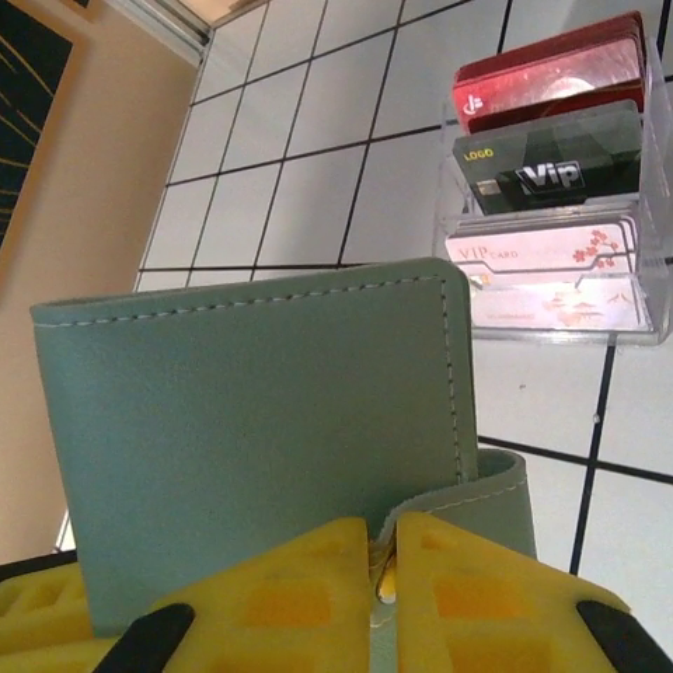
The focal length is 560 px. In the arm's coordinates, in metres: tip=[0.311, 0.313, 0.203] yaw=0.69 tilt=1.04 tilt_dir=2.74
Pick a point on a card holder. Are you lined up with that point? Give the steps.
Card holder: pixel (260, 422)
Where the gripper would land if lowered straight down: (661, 561)
Error right in the picture ≈ -0.008 m
Error up in the picture ≈ 0.019 m
Picture right, in the arm's axes = (cos(yaw), sin(yaw)) = (cos(0.69), sin(0.69)) = (0.771, 0.637)
Picture up, in the arm's axes = (-sin(yaw), cos(yaw)) = (-0.637, 0.771)
Move = error right × picture right + error up × picture up = -0.008 × (0.771, 0.637) + 0.019 × (-0.637, 0.771) = (-0.018, 0.010) m
Goal = tip + move = (0.311, 0.313) + (-0.018, 0.010) = (0.293, 0.323) m
Distance to move = √((-0.018)² + 0.010²) = 0.021 m
Lined up (within 0.02 m)? 0.021 ≥ 0.02, so no
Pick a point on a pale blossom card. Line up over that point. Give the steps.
Pale blossom card: pixel (539, 268)
Where the gripper would land if lowered straight down: (661, 561)
Error right in the picture ≈ -0.018 m
Error up in the picture ≈ 0.129 m
Picture right, in the arm's axes = (cos(yaw), sin(yaw)) = (cos(0.69), sin(0.69)) = (0.771, 0.637)
Picture up, in the arm's axes = (-sin(yaw), cos(yaw)) = (-0.637, 0.771)
Move = error right × picture right + error up × picture up = -0.018 × (0.771, 0.637) + 0.129 × (-0.637, 0.771) = (-0.096, 0.088) m
Goal = tip + move = (0.311, 0.313) + (-0.096, 0.088) = (0.215, 0.401) m
Distance to move = √((-0.096)² + 0.088²) = 0.130 m
Lined up before moving (within 0.02 m)? 0.130 ≥ 0.02, so no
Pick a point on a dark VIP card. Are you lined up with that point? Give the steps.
Dark VIP card: pixel (553, 168)
Where the gripper would land if lowered straight down: (661, 561)
Error right in the picture ≈ 0.000 m
Error up in the picture ≈ 0.170 m
Picture right, in the arm's axes = (cos(yaw), sin(yaw)) = (cos(0.69), sin(0.69)) = (0.771, 0.637)
Picture up, in the arm's axes = (-sin(yaw), cos(yaw)) = (-0.637, 0.771)
Move = error right × picture right + error up × picture up = 0.000 × (0.771, 0.637) + 0.170 × (-0.637, 0.771) = (-0.108, 0.131) m
Goal = tip + move = (0.311, 0.313) + (-0.108, 0.131) = (0.203, 0.444) m
Distance to move = √((-0.108)² + 0.131²) = 0.170 m
Lined up (within 0.02 m)? 0.170 ≥ 0.02, so no
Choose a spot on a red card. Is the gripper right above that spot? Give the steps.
Red card: pixel (553, 84)
Where the gripper would land if lowered straight down: (661, 561)
Error right in the picture ≈ 0.013 m (as if seen from straight overhead; perspective puts the point's pixel left of the landing spot)
Error up in the picture ≈ 0.194 m
Picture right, in the arm's axes = (cos(yaw), sin(yaw)) = (cos(0.69), sin(0.69)) = (0.771, 0.637)
Picture up, in the arm's axes = (-sin(yaw), cos(yaw)) = (-0.637, 0.771)
Move = error right × picture right + error up × picture up = 0.013 × (0.771, 0.637) + 0.194 × (-0.637, 0.771) = (-0.114, 0.158) m
Goal = tip + move = (0.311, 0.313) + (-0.114, 0.158) = (0.197, 0.471) m
Distance to move = √((-0.114)² + 0.158²) = 0.195 m
Lined up (within 0.02 m)? 0.195 ≥ 0.02, so no
